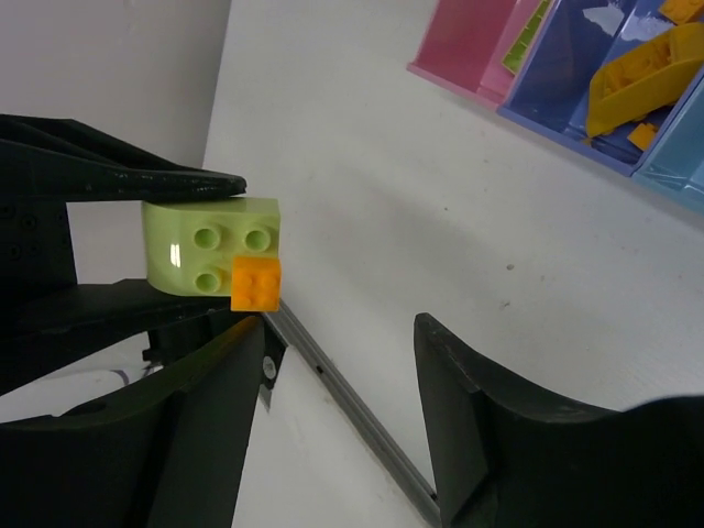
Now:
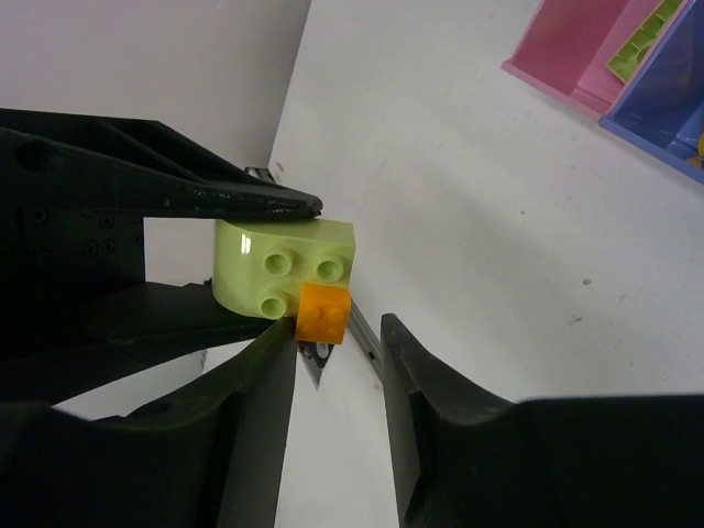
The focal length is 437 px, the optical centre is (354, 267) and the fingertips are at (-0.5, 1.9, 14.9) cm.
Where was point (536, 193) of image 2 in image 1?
[456, 188]
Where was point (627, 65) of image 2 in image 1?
[519, 62]
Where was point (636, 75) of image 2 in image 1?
[522, 68]
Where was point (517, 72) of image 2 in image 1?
[423, 72]
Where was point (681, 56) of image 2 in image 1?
[562, 51]
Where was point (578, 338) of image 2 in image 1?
[508, 322]
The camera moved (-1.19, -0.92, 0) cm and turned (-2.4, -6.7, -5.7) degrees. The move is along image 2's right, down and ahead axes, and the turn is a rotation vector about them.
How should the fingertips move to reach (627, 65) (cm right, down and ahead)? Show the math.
Match in image 1: (519, 62)
Lens distortion: small, but the shift is too small to rely on once the turn is undone
Estimated depth ~ 24.6 cm
Right of the camera ~ 15.6 cm
Down from the camera ~ -11.6 cm
Offset = (right, down, depth) - fingertips = (15.6, -11.6, 24.6) - (-0.5, 1.9, 14.9) = (16.1, -13.5, 9.7) cm
Between the fingers? no
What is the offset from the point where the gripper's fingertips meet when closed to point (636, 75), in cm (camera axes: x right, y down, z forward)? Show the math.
Match in image 1: (522, 68)
Lens distortion: small, but the shift is too small to rely on once the turn is undone
Estimated depth ~ 20.0 cm
Right of the camera ~ 13.1 cm
Down from the camera ~ -8.9 cm
Offset = (right, down, depth) - fingertips = (13.1, -8.9, 20.0) - (-0.5, 1.9, 14.9) = (13.6, -10.8, 5.1) cm
Between the fingers? no
